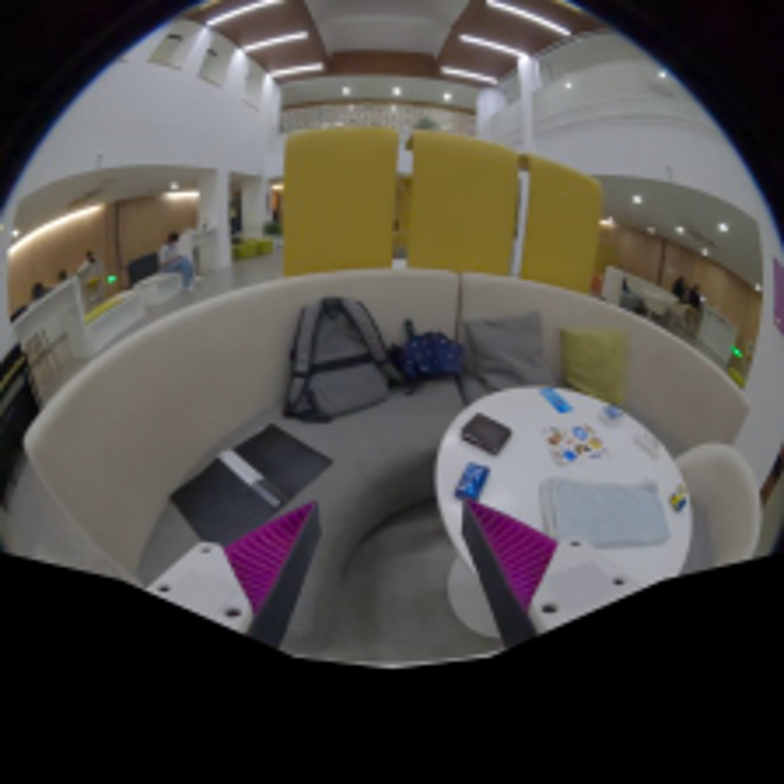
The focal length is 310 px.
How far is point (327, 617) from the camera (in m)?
0.703
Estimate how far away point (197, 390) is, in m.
0.867
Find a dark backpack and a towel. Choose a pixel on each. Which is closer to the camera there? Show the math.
Dark backpack: at (341, 365), depth ≈ 120.2 cm
Towel: at (596, 512), depth ≈ 53.0 cm
Depths: 53.0 < 120.2
Answer: towel
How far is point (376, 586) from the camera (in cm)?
102.7
